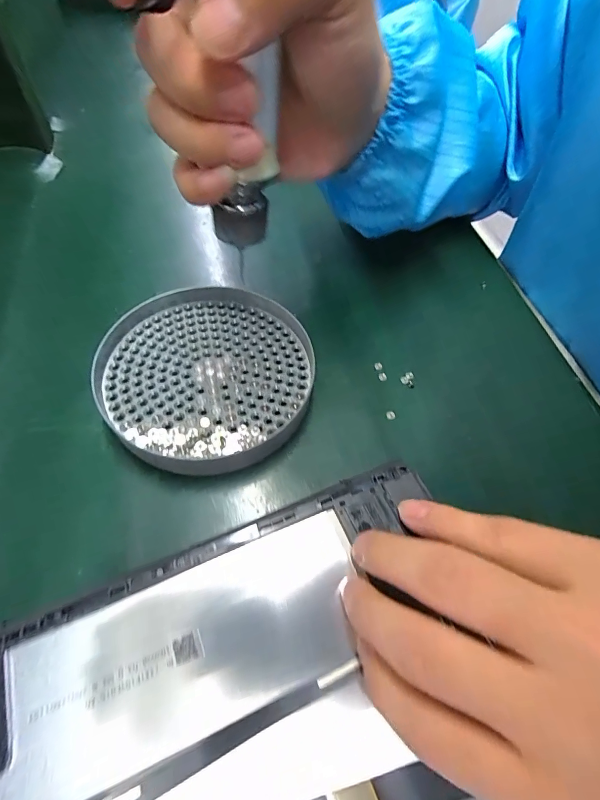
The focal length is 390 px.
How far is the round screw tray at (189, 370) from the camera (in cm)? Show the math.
Endpoints: (91, 382), (315, 382)
Physical span ≈ 12.6 cm
Span in pixels = 315 - 91 = 224 px
Distance = focal length · physical span / span in pixels = 390 · 12.6 / 224 = 21.9 cm
